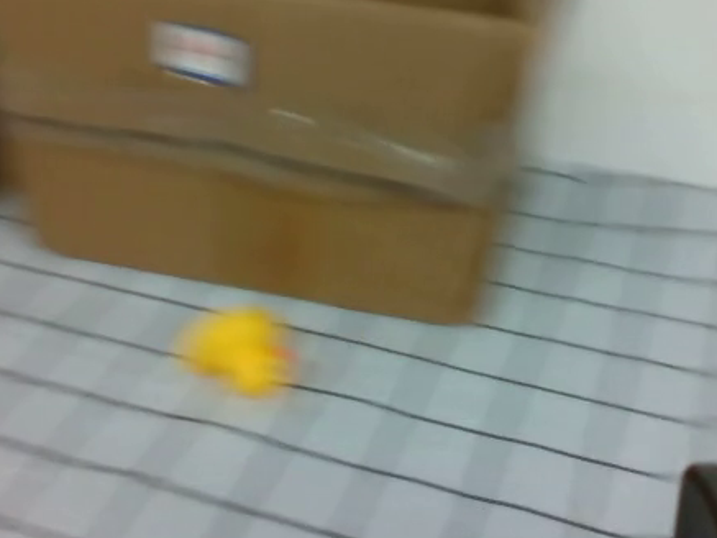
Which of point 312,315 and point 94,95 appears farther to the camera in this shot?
point 312,315

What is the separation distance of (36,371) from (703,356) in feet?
1.167

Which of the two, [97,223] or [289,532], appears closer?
[289,532]

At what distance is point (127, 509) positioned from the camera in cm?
43.5

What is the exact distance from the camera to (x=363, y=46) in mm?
448

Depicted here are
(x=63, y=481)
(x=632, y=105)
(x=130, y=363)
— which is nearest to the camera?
(x=63, y=481)

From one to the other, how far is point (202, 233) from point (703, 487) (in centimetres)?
45.9

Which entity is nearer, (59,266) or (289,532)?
(289,532)

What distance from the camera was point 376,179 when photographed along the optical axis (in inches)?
19.57

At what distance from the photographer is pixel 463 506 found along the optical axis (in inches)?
18.44

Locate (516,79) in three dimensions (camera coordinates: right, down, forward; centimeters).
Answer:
(7.1, -8.6, 45.1)

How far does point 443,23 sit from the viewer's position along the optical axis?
0.435 meters

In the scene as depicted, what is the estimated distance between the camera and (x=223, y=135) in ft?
1.627

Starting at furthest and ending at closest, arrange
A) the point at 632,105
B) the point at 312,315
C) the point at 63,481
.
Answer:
1. the point at 632,105
2. the point at 312,315
3. the point at 63,481

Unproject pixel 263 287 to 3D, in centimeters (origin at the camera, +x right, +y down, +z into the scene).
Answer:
(-5.4, 1.1, 56.8)

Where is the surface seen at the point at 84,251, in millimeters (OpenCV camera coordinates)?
(-161, -10, 585)

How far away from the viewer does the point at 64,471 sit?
445 millimetres

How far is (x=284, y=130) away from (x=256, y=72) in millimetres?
32

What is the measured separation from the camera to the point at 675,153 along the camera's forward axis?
26.81 inches

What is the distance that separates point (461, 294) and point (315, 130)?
129 mm

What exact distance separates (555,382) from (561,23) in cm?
24.7

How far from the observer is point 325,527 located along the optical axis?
455mm

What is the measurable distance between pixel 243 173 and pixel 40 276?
0.451 feet
